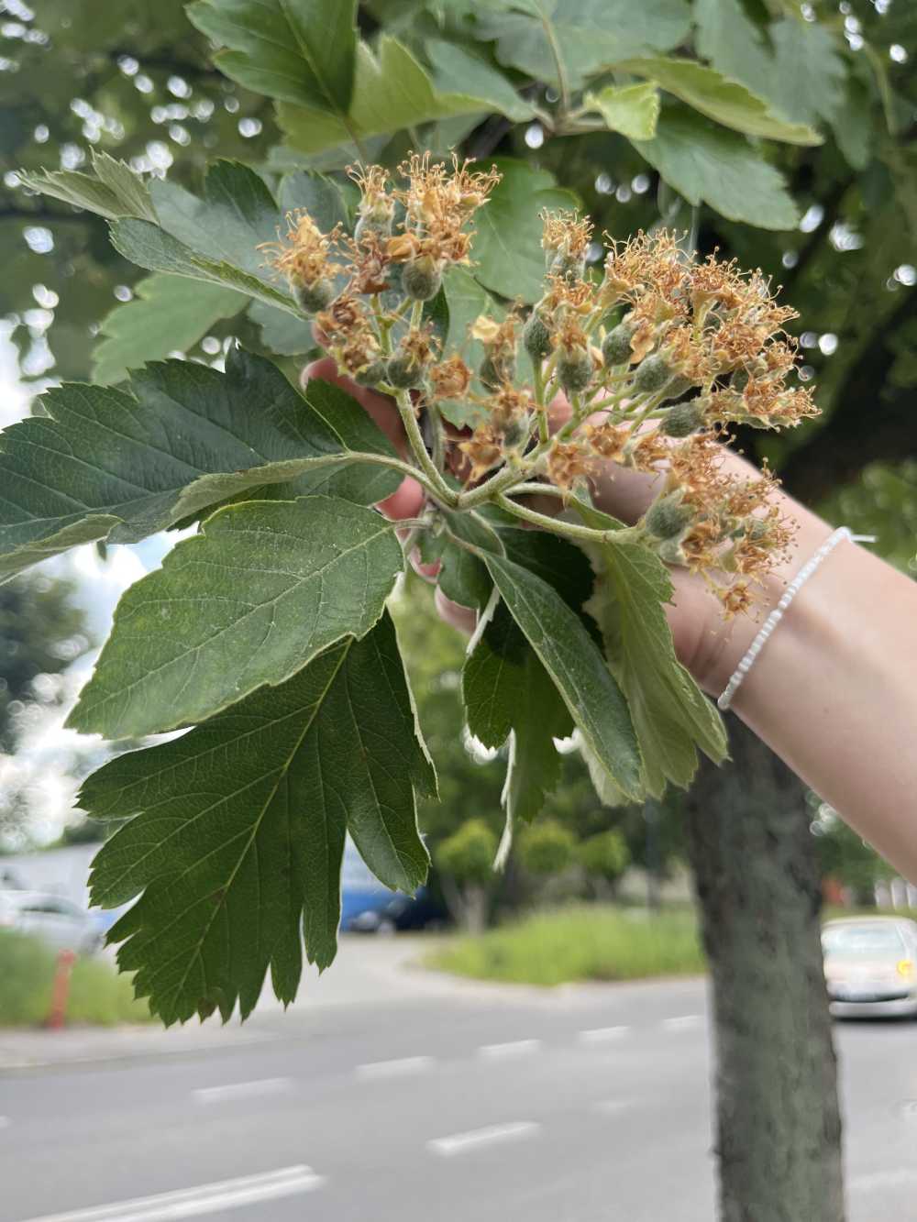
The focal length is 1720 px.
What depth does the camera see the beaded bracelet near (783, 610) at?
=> 49.3 cm.
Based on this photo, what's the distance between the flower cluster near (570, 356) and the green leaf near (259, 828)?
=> 13.0 cm.
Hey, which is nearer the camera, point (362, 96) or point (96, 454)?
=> Point (96, 454).
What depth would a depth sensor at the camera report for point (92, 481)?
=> 37.6 cm.
